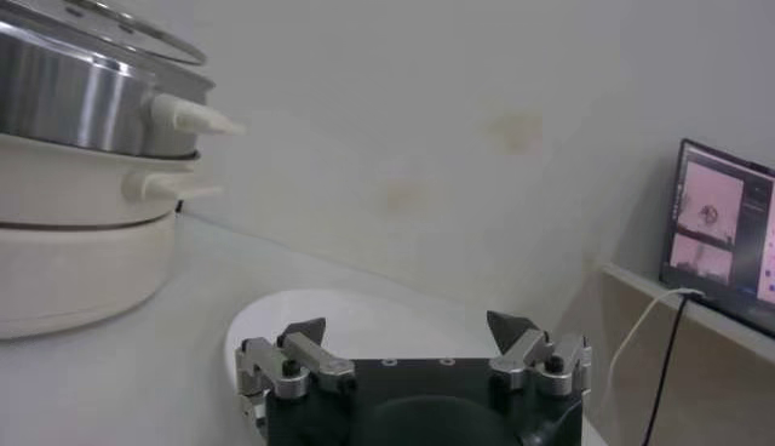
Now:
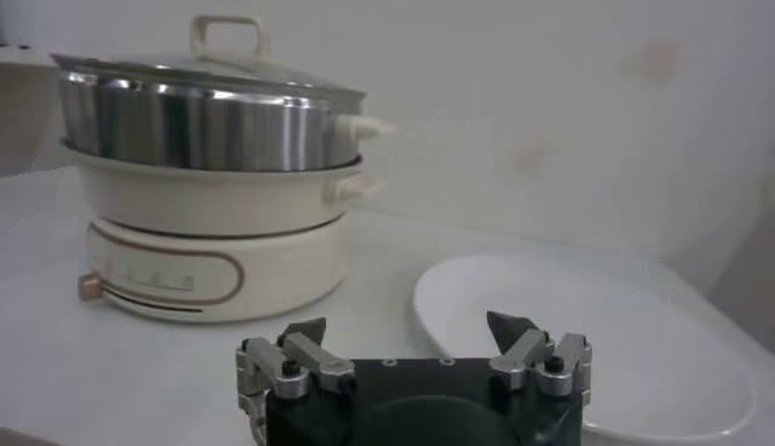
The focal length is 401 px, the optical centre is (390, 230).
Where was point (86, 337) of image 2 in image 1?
out of view
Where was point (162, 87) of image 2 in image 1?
out of view
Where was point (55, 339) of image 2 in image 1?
out of view
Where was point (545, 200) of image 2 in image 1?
[408, 245]
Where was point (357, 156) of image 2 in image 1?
[193, 152]
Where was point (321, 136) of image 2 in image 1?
[139, 115]
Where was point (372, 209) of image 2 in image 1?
[226, 226]
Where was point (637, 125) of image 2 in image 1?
[496, 189]
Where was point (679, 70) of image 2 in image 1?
[534, 148]
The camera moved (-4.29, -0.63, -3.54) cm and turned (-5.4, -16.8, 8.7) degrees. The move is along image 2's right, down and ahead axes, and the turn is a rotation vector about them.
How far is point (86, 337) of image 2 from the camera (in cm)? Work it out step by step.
Match in image 1: out of view, so can't triangulate
Depth ≈ 34.9 cm
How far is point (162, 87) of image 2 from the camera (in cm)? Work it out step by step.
Match in image 1: out of view, so can't triangulate
Depth ≈ 29.9 cm
